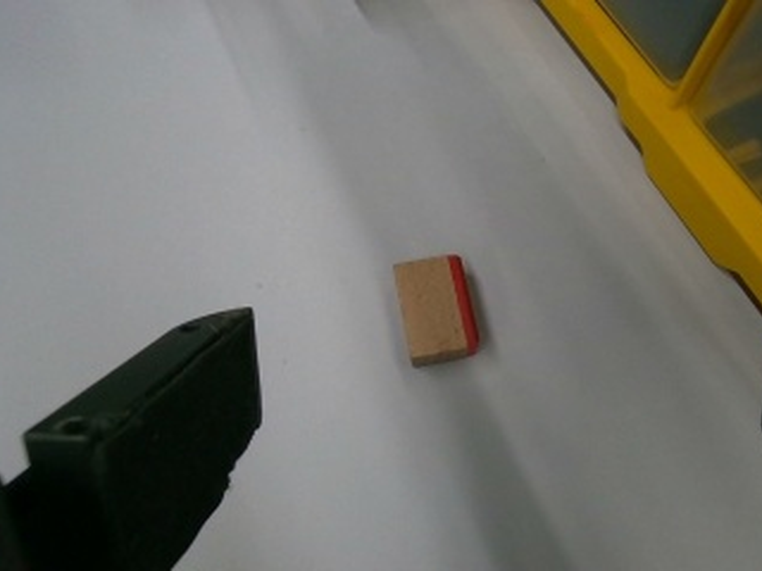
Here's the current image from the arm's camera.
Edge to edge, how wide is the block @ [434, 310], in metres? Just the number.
0.023
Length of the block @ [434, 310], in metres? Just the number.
0.037
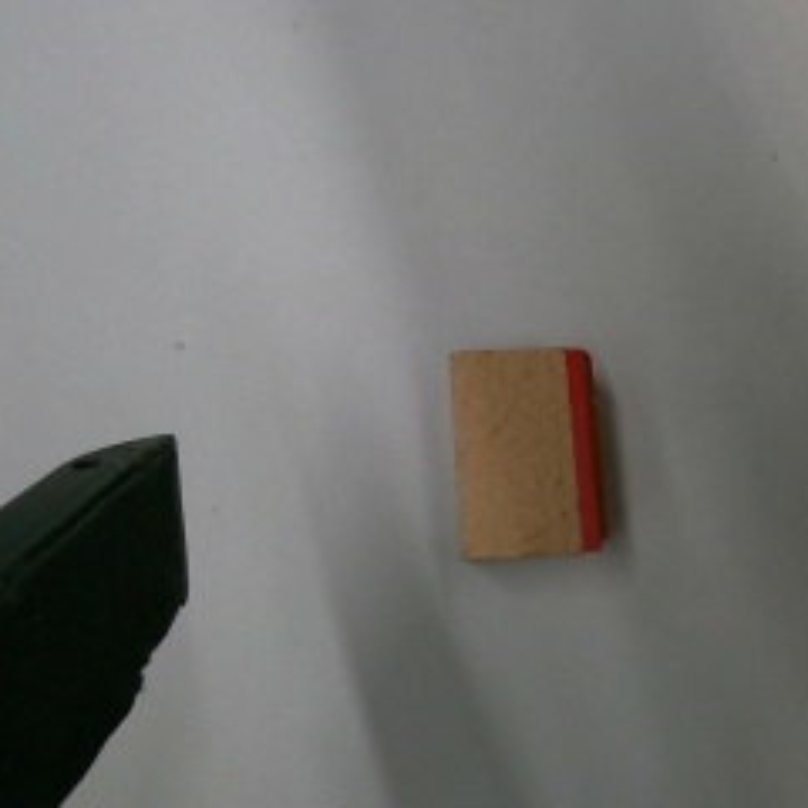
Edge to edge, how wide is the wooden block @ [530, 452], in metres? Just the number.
0.025
